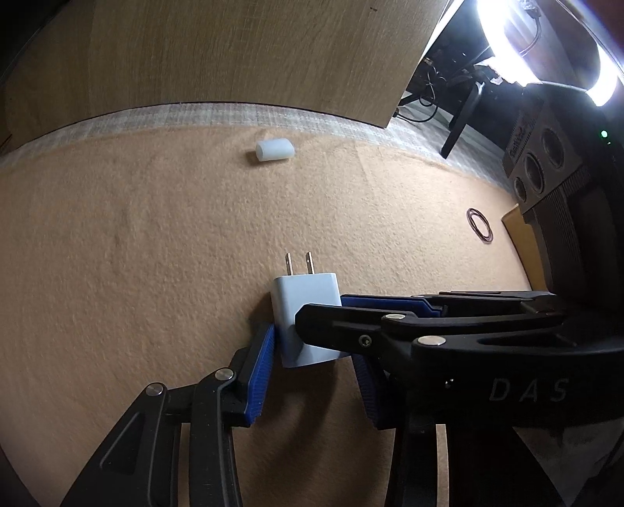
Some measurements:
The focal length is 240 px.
is the point at column 266, row 233 further away than 0.08 m from cam
Reply YES or NO.
Answer: YES
I need to know: is the point at column 305, row 362 over 0.19 m from the camera? Reply YES or NO.
Answer: NO
Out of the point at column 382, row 345 and the point at column 193, row 332, which one is the farther away?
Answer: Depth comparison of the point at column 382, row 345 and the point at column 193, row 332: the farther is the point at column 193, row 332.
For the log: distance between the point at column 266, row 233 and the point at column 133, row 226?
Answer: Straight-line distance, the point at column 266, row 233 to the point at column 133, row 226: 0.093 m.
From this vantage point, how far off is the point at column 123, row 255?
Answer: The camera depth at the point at column 123, row 255 is 0.115 m.
Let me know the depth of the point at column 283, row 437.
Answer: The z-distance from the camera to the point at column 283, row 437 is 0.107 m.
